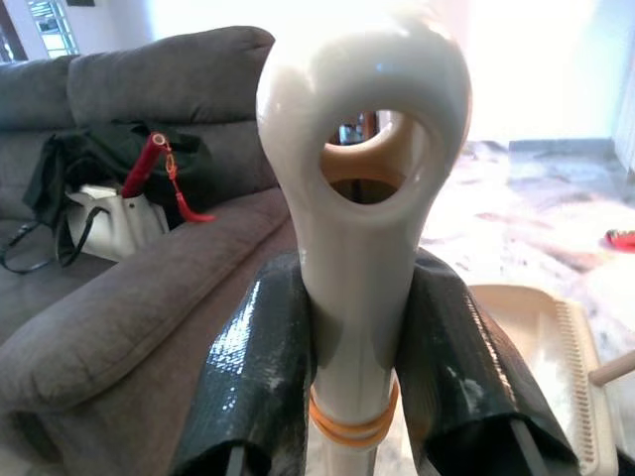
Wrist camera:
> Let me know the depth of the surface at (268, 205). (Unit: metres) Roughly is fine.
1.01
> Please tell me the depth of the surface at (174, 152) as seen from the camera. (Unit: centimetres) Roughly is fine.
98
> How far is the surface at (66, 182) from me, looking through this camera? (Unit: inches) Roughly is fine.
39
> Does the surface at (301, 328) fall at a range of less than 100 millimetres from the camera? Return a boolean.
True
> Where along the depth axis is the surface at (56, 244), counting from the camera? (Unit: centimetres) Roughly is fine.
101
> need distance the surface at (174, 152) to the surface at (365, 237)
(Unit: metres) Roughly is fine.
1.01
